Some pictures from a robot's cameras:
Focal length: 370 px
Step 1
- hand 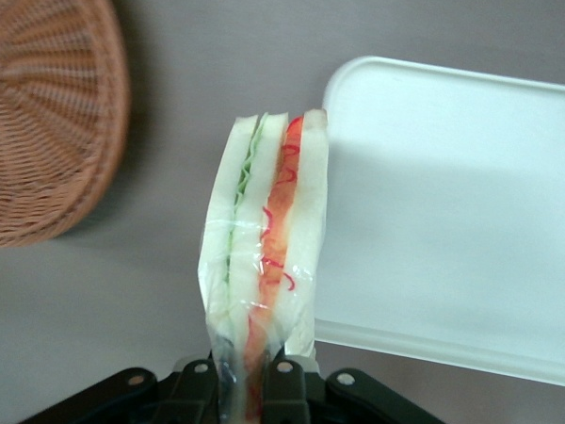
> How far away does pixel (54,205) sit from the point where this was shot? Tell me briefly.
Looks like 317 millimetres.
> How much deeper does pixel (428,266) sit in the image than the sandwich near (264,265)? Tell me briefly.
Something like 191 millimetres.
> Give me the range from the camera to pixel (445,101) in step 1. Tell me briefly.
Approximately 289 millimetres.
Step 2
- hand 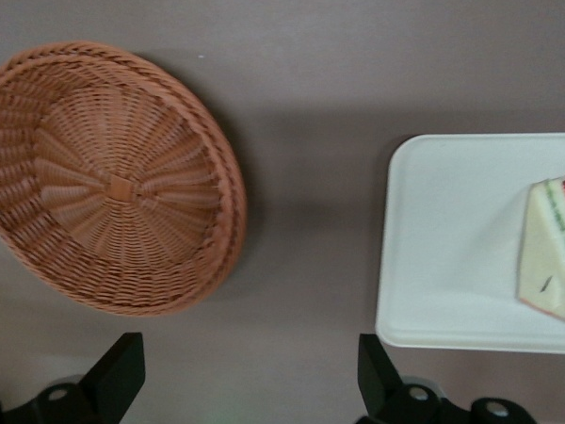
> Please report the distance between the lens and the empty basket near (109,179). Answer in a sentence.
The camera is 406 millimetres from the empty basket near (109,179).
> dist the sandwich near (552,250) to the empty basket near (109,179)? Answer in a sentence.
That's roughly 492 millimetres.
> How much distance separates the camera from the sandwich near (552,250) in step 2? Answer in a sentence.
Its depth is about 394 millimetres.
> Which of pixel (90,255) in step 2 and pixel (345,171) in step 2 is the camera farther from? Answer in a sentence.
Pixel (90,255) in step 2 is further.
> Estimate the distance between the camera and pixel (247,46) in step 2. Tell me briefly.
About 350 millimetres.
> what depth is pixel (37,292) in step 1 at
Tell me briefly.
399 millimetres, roughly.
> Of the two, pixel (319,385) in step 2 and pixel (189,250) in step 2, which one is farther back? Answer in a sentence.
Pixel (319,385) in step 2 is the farther one.
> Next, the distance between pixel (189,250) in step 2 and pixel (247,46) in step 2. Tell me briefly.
Around 231 millimetres, point to point.
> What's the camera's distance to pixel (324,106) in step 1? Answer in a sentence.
The depth is 297 millimetres.
